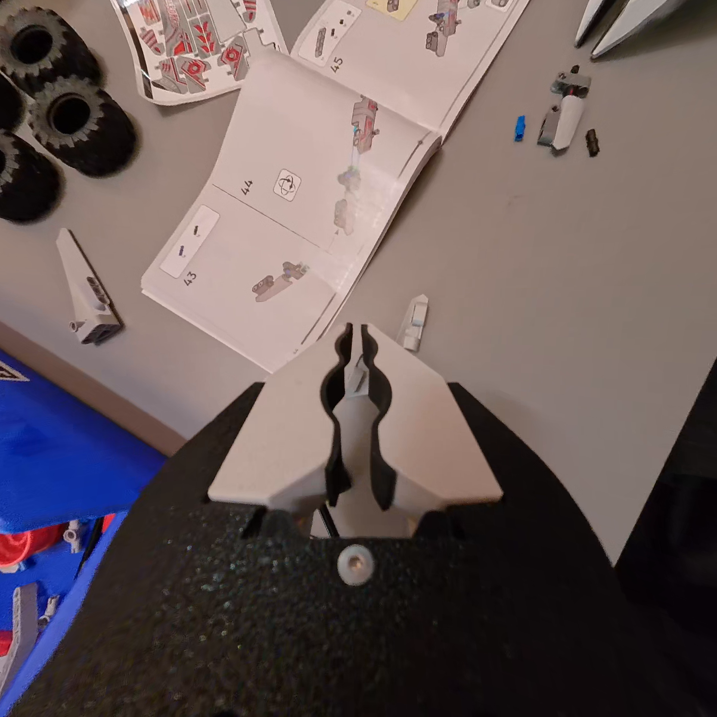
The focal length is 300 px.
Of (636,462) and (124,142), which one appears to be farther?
(124,142)

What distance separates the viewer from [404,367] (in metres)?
0.10

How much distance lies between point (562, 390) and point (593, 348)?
0.03m

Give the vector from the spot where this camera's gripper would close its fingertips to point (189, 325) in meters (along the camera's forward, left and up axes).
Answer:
(0.052, 0.115, 0.008)

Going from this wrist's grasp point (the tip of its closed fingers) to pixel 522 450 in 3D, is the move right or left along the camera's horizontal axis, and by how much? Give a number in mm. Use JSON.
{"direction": "right", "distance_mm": 41}

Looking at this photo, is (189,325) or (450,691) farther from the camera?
(189,325)

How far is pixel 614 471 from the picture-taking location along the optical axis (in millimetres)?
182

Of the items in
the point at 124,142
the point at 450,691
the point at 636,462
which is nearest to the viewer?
the point at 450,691

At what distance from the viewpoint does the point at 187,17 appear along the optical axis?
8.83 inches

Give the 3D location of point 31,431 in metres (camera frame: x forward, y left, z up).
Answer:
(0.142, 0.155, -0.034)

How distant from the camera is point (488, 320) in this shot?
19.5cm

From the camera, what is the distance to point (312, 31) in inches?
8.42

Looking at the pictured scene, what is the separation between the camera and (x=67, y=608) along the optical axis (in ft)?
0.46

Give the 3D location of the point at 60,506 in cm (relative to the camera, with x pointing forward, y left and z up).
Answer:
(11.2, 11.1, -5.5)

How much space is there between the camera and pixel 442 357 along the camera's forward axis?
7.63 inches

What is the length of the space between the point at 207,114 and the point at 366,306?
184mm

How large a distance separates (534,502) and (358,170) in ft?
0.65

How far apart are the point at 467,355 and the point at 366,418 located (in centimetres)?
7.6

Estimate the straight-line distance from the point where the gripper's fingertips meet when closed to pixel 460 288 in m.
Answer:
0.09

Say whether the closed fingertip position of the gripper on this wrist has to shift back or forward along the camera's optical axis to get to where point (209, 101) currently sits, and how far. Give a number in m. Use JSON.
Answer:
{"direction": "forward", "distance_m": 0.067}

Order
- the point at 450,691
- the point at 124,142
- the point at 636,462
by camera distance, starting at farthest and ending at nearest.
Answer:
the point at 124,142 > the point at 636,462 > the point at 450,691

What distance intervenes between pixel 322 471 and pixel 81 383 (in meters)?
0.22

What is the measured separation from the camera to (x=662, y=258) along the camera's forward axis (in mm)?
192

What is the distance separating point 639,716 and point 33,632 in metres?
0.29

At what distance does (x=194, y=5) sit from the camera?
223 mm

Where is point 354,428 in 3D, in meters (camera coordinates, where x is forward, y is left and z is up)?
(0.192, 0.003, -0.045)

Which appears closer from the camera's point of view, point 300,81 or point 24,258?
point 300,81
